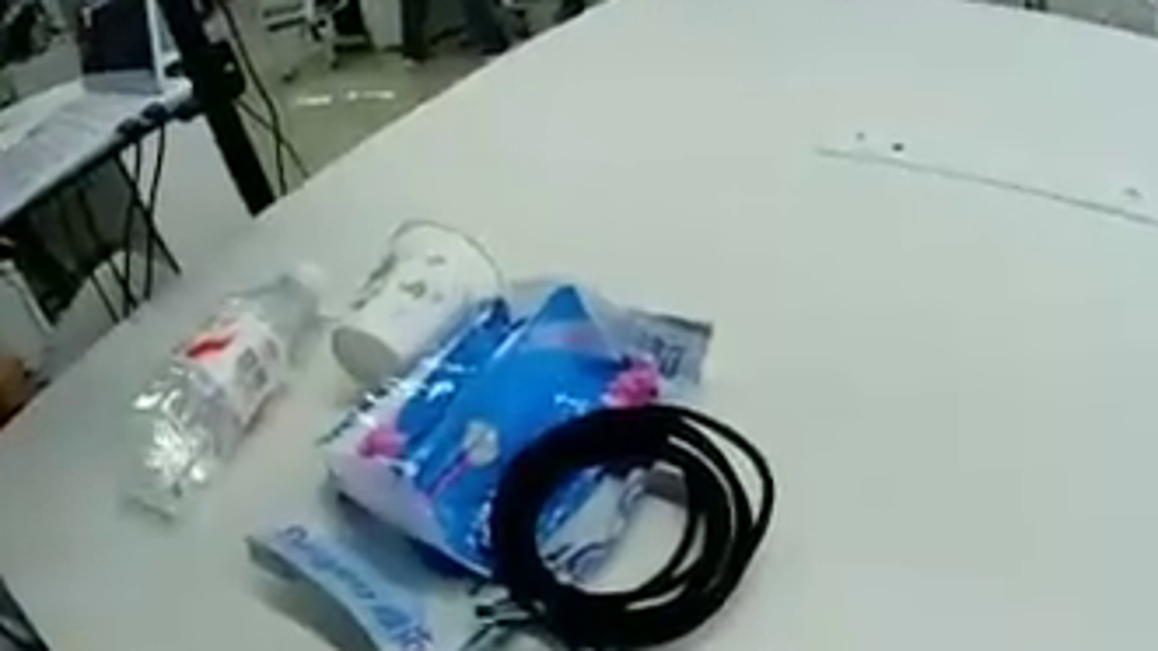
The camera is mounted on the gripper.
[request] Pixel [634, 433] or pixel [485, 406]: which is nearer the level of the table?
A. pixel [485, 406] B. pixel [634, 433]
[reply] B
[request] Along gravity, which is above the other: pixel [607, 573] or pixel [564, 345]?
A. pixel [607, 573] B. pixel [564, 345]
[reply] B
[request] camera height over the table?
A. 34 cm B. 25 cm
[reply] B
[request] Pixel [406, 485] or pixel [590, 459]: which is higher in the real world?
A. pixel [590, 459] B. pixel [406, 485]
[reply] B
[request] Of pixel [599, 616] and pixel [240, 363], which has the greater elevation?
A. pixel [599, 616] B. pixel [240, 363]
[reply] B
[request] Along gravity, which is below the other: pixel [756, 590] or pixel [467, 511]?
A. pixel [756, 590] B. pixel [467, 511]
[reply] A
